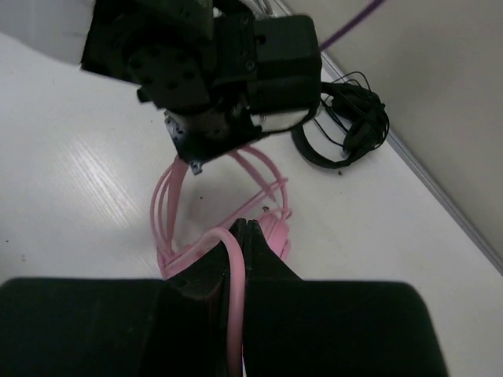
Prompt: For the headphones at <171, 262>, what's the left/right correction for the gripper (millimeters)? Number only. Positive means left.
Response: 115

Prompt: Distance the end effector must still advance to draw even with the headphones at <171, 262> (millimeters)? Number only.
Response: 112

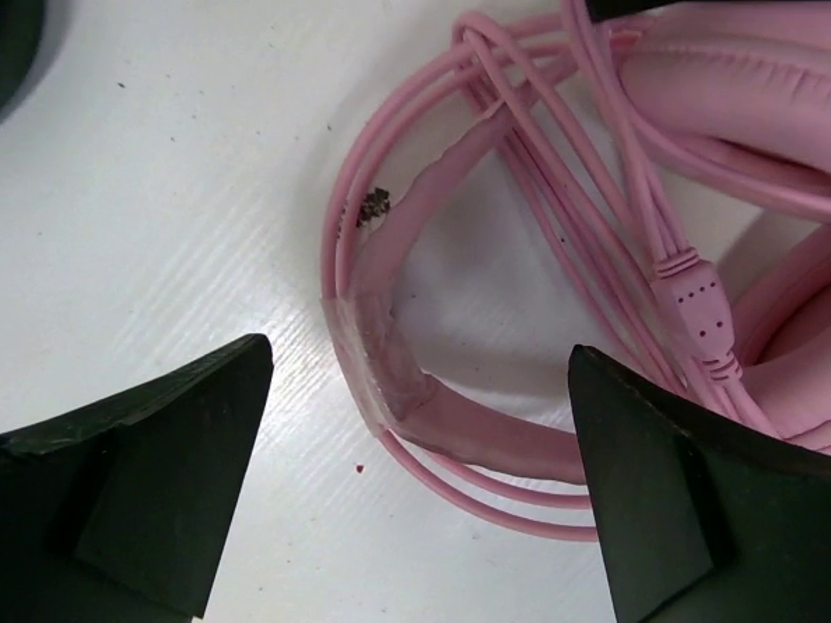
Prompt: For the pink headphones, what's the left/right correction for the gripper (millimeters)? Number only. Use signs: + is left.
Response: -83

Prompt: Distance the end effector must still advance to draw even with the pink headphones (millimeters)? Number only.
Response: 38

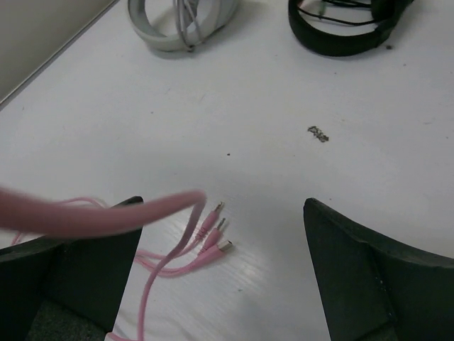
Prompt: For the headphones at <386, 12>, what's the left/right correction for the gripper (millimeters)? Number only. Count left as positive.
Response: -207

Prompt: Distance the end effector must still advance to draw even with the headphones at <386, 12> (millimeters)? Number only.
Response: 313

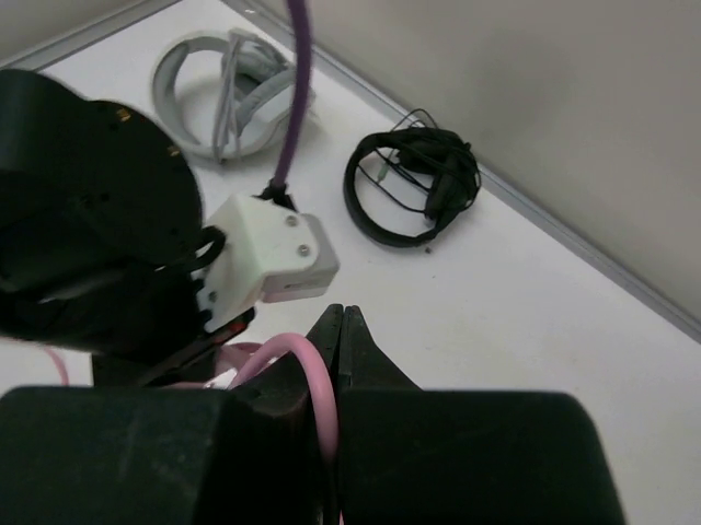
Prompt: For the headphones at <252, 115>, what's the left/right correction for the gripper (millimeters)? Number only. Positive means left.
Response: 127

Prompt: Distance the end effector must still advance to draw even with the headphones at <252, 115> (millimeters)? Number only.
Response: 385

